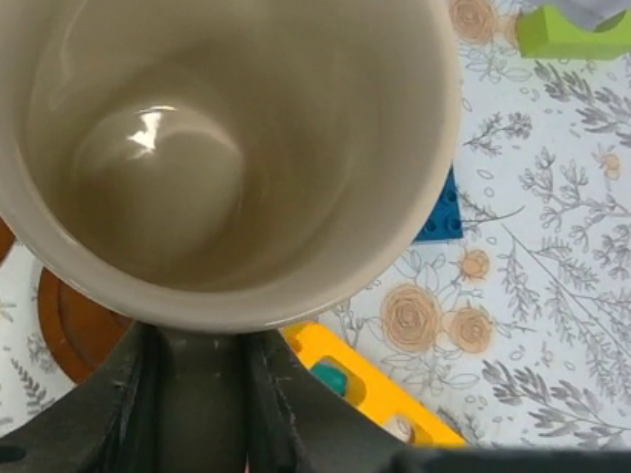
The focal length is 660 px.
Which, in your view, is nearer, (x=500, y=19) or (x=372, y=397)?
(x=372, y=397)

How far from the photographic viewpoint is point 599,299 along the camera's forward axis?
45.6 centimetres

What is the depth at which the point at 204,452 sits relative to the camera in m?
0.12

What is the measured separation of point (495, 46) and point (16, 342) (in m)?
0.35

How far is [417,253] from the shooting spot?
1.332 ft

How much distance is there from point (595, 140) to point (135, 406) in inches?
17.71

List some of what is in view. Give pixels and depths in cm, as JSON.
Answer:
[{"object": "cream cup", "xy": [210, 104], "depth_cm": 16.0}]

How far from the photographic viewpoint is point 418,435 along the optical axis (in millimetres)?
372

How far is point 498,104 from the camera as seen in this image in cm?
45.0

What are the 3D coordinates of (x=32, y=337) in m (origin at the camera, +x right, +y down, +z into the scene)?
(-0.138, 0.050, 0.307)

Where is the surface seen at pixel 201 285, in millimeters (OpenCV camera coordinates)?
(-27, 11, 153)

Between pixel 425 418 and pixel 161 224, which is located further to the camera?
pixel 425 418

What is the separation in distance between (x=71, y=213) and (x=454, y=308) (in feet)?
0.99

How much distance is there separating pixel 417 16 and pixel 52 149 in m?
0.08

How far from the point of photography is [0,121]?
4.05 inches

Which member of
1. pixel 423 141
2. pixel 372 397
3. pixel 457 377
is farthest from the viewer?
pixel 457 377

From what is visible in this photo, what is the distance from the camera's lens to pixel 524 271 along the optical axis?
435 mm

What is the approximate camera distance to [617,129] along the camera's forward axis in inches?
19.23
